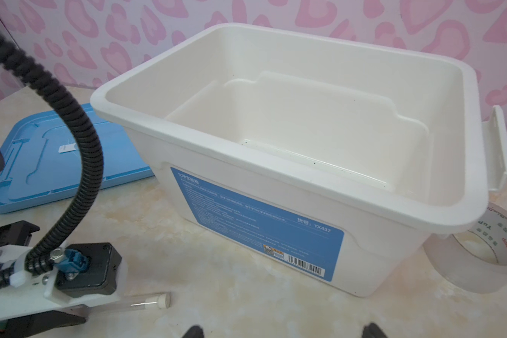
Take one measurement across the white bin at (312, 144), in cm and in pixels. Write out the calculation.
Actual span ≈ 26.1 cm
Edges: (249, 246), (341, 40)
Apparent span = √((341 − 249)² + (246 − 40)²) = 226 px
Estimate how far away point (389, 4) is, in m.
0.400
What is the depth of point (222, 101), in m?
0.389
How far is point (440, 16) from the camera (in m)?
0.394
